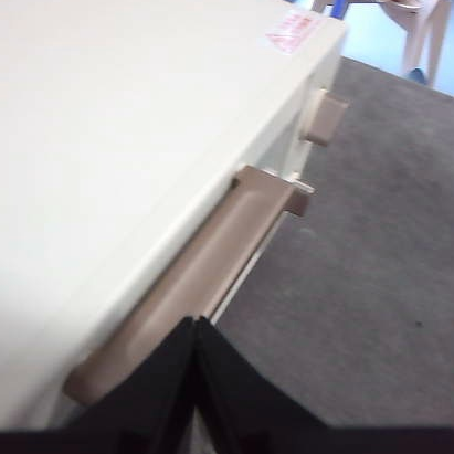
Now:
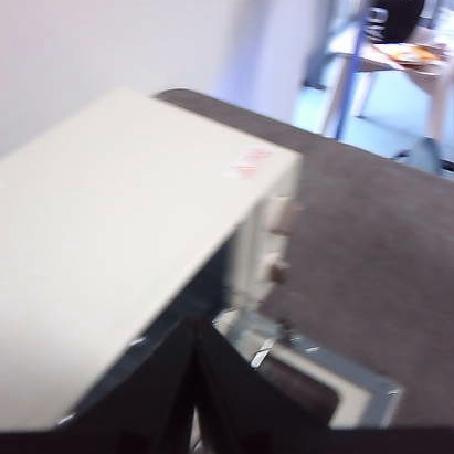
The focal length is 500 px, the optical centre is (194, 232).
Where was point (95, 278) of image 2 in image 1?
[70, 182]
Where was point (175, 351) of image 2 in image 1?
on the gripper
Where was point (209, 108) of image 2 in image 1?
hidden
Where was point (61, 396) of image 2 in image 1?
[19, 380]
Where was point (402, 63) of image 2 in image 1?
out of view
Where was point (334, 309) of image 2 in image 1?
[355, 248]
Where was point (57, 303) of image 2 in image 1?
[7, 219]
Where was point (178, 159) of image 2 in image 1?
[183, 22]
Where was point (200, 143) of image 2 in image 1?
[212, 3]
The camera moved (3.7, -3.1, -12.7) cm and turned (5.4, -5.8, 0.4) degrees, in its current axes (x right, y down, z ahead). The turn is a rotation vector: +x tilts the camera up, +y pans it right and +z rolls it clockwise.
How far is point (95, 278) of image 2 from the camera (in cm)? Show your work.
Match in image 1: (70, 182)
Lens distortion: small
Without the rotation = (70, 182) rotated by (-5.4, 5.8, -0.4) degrees = (123, 231)
Parallax in y = 231 - 278 = -47 px
Pixels from centre = 231 - 232 = -1 px
Depth = (focal length * move down - pixels from centre * move ahead) / parallax = (500 * (-3.1) - (-1) * (-12.7)) / (-47) = (-1550 - 12.7) / (-47) = -1562.7 / (-47) = 33.2 cm
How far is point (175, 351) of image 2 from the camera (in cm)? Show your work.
Match in image 1: it moves with the camera, so can't triangulate
Depth ≈ 10.8 cm
